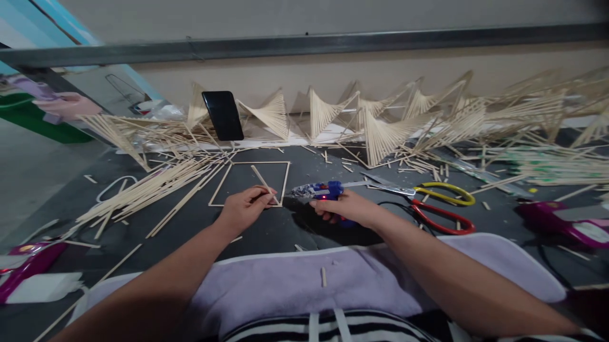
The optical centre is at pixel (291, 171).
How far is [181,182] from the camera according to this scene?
0.381 m

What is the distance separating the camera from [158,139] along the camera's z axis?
483 mm

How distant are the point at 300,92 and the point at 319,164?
33.1 centimetres

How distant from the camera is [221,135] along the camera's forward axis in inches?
17.20

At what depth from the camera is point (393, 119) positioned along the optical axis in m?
0.551

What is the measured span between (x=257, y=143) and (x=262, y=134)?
0.061m

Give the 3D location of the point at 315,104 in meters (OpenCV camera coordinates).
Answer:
(0.069, -0.260, 0.440)

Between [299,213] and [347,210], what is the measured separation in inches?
4.80

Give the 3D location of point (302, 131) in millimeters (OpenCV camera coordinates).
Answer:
(37, -184, 524)

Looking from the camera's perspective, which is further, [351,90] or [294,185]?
[351,90]

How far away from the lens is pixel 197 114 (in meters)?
0.446

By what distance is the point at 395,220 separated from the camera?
0.213m

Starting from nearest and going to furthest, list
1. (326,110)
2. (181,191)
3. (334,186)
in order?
1. (334,186)
2. (181,191)
3. (326,110)

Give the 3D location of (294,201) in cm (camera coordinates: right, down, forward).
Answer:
(0.5, 9.2, 33.8)

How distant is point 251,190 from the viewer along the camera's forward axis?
261 millimetres

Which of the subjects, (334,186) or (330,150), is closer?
(334,186)

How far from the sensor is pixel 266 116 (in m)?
0.440

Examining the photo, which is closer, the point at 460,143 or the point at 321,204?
the point at 321,204

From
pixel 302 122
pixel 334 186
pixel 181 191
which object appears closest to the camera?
pixel 334 186

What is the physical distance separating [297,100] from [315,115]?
0.144 meters

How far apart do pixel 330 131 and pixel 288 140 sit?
6.14 inches

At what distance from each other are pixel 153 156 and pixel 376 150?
2.113 ft

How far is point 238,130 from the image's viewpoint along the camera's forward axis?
1.414 feet
